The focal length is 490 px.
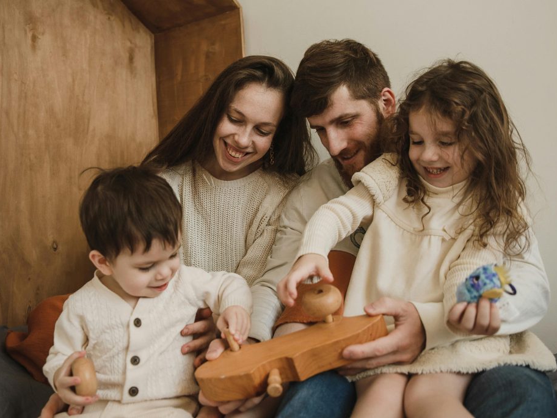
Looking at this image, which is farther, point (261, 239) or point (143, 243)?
point (261, 239)

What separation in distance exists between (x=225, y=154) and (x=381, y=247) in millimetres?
506

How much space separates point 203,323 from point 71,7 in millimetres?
1151

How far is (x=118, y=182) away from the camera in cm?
93

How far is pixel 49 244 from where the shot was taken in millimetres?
1532

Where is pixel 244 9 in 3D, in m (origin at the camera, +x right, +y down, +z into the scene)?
(-0.12, -0.71, 1.77)

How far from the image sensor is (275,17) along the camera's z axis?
1.71m

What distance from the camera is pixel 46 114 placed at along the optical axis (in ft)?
4.96

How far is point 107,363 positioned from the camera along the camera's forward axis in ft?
3.23

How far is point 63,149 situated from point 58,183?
0.11 m

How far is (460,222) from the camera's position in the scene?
3.43ft

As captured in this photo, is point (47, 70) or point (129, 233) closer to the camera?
point (129, 233)

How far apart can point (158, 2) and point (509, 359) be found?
157 cm

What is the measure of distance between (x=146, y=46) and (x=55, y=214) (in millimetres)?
735

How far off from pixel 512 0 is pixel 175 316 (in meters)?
1.24

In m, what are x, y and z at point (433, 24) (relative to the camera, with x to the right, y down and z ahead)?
(0.47, -0.55, 1.47)

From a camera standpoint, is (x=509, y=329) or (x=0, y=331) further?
(x=0, y=331)

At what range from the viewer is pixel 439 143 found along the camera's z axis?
1022mm

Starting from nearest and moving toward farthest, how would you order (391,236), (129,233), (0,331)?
1. (129,233)
2. (391,236)
3. (0,331)

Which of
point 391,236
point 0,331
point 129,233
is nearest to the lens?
point 129,233

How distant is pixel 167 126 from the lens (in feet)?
6.28

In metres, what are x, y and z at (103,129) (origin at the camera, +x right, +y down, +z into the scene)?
(-0.60, -0.27, 1.70)

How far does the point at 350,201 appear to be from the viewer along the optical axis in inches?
43.7
